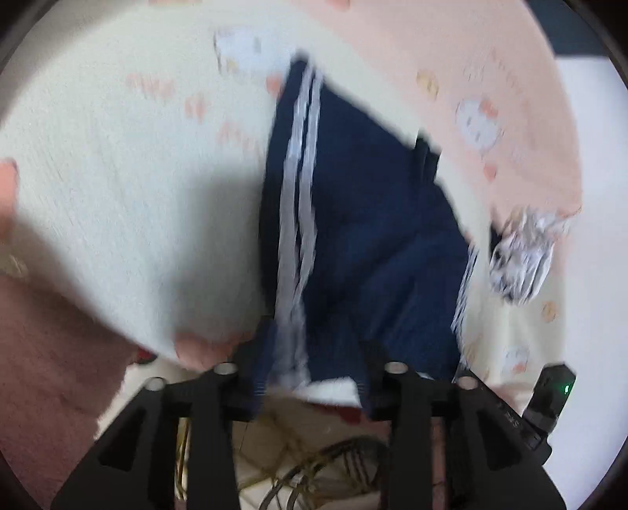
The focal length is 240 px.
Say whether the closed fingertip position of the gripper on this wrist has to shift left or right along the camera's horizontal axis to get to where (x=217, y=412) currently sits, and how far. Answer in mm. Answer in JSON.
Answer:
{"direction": "left", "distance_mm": 27}

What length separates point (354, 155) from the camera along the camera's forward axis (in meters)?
0.235

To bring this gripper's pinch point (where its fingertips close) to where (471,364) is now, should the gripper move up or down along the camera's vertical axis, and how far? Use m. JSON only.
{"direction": "down", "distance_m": 0.155}

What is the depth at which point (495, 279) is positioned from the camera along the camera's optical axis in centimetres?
43.8

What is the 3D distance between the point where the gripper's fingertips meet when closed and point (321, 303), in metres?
0.063

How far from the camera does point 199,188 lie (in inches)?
6.20

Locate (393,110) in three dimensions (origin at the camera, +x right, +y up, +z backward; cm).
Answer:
(12.7, 23.3, -30.3)

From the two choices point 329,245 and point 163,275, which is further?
point 329,245

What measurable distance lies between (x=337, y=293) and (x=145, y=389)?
0.163 meters

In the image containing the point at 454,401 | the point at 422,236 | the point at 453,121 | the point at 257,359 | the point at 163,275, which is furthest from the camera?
the point at 453,121

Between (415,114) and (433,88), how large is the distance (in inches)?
6.14

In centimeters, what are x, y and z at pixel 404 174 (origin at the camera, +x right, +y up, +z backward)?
(11.7, 10.9, -27.3)

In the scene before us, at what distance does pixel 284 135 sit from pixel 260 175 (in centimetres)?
4.7

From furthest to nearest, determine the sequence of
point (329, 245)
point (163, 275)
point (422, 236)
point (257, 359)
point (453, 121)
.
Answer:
point (453, 121)
point (422, 236)
point (329, 245)
point (163, 275)
point (257, 359)

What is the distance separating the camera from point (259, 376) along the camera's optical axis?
7.6cm

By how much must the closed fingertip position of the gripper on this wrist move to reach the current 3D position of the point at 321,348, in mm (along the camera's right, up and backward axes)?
(8, -29, -41)

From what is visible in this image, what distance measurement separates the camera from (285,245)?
178 millimetres

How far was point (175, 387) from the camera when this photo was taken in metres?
0.070

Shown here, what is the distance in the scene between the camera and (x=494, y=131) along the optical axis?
0.419 metres

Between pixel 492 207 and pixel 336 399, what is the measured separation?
0.618 m

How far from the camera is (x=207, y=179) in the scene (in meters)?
0.161

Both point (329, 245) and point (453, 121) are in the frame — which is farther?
point (453, 121)

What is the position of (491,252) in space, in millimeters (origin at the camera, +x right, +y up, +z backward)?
(422, 21, -447)

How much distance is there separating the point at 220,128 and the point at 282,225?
0.099 metres

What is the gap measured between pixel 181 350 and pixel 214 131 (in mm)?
167

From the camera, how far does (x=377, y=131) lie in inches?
10.42

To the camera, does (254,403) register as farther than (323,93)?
No
